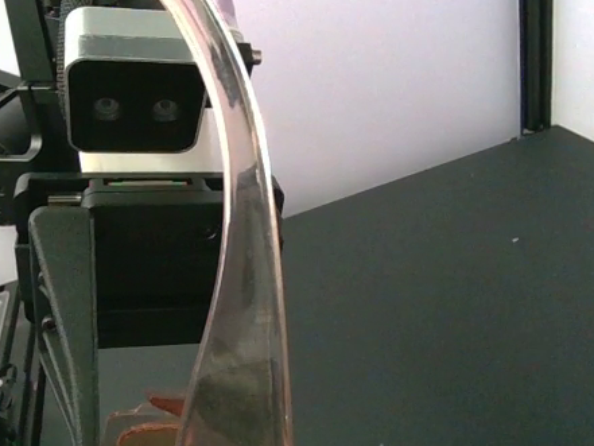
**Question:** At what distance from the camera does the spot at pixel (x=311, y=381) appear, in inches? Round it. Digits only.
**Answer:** 21

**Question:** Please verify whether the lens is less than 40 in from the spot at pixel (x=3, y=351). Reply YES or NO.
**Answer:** YES

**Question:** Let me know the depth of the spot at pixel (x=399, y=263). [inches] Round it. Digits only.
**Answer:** 26

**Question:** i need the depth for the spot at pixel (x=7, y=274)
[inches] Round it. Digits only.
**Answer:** 31

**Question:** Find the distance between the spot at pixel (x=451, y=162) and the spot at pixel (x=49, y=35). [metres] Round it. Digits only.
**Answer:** 0.66

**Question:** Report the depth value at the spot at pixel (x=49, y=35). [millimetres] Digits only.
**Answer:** 245

